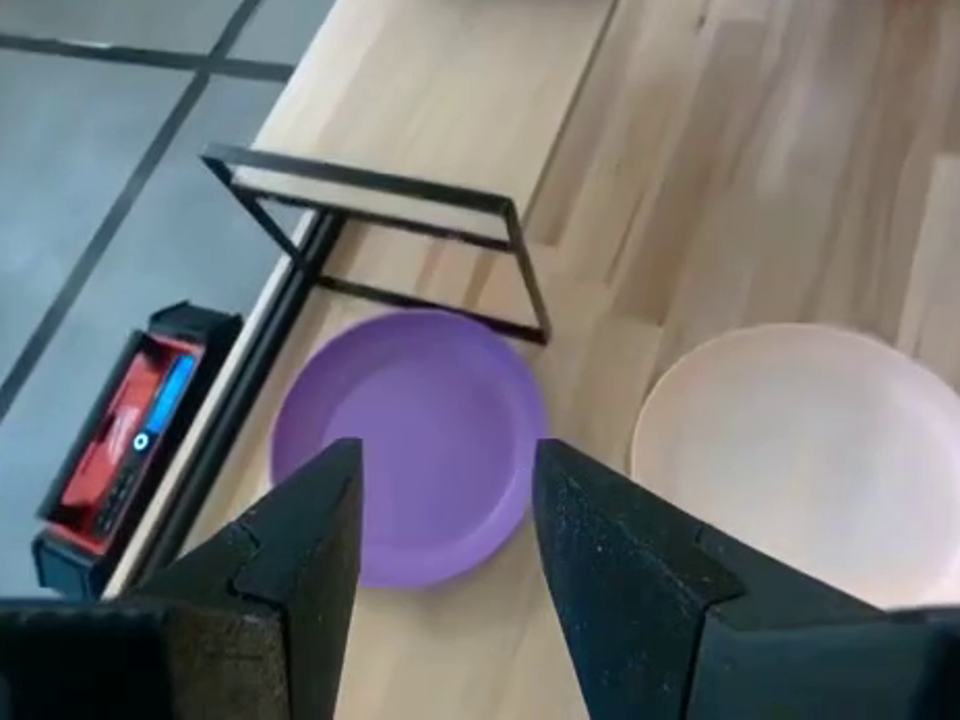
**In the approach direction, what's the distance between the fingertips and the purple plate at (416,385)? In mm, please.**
About 363 mm.

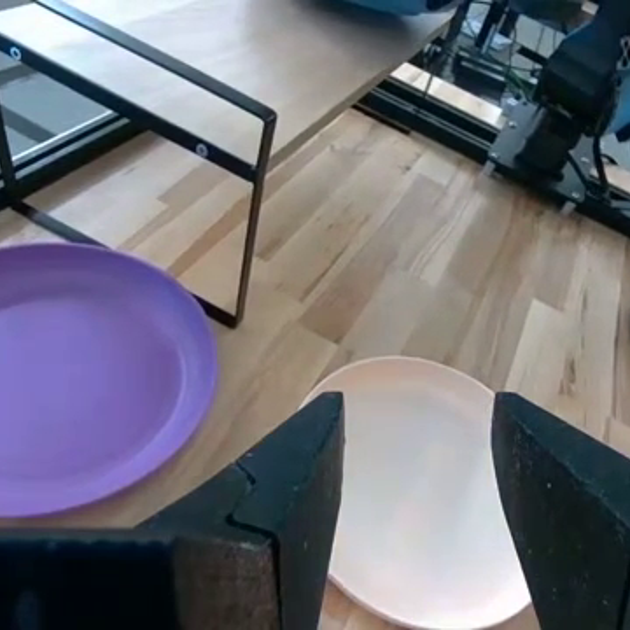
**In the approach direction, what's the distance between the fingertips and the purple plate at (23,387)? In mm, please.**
About 210 mm.

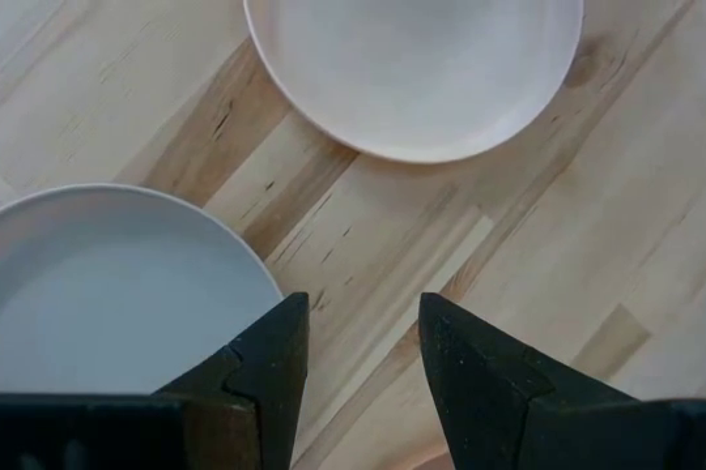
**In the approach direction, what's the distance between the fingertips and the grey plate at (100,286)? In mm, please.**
About 102 mm.

